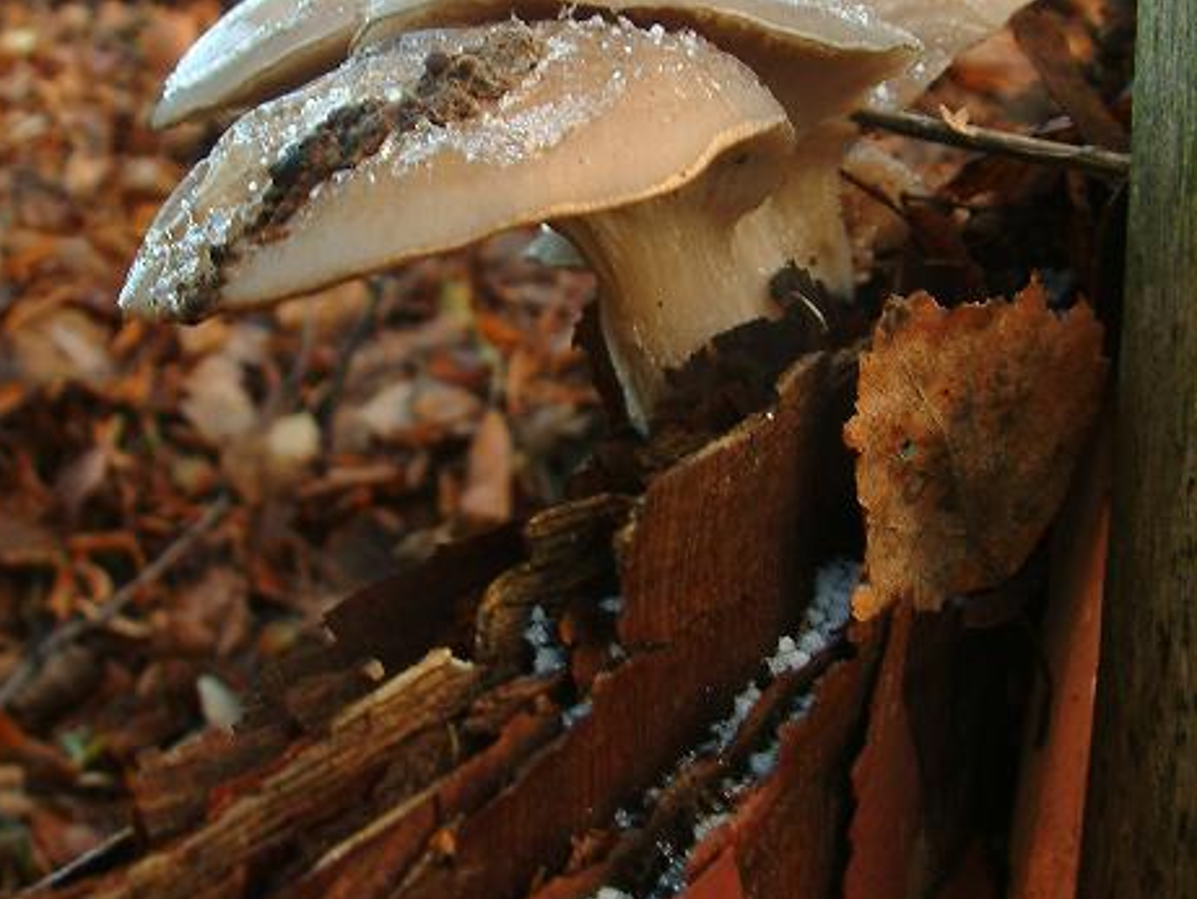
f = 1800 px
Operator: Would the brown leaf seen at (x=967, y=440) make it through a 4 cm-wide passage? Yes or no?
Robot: Yes
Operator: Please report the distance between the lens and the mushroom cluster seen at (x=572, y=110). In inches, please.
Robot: 8.1
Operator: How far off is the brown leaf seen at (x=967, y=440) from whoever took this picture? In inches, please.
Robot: 8.4
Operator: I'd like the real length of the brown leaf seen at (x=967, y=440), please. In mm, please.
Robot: 44
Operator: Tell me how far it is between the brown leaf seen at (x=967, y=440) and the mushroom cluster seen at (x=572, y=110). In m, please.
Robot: 0.061
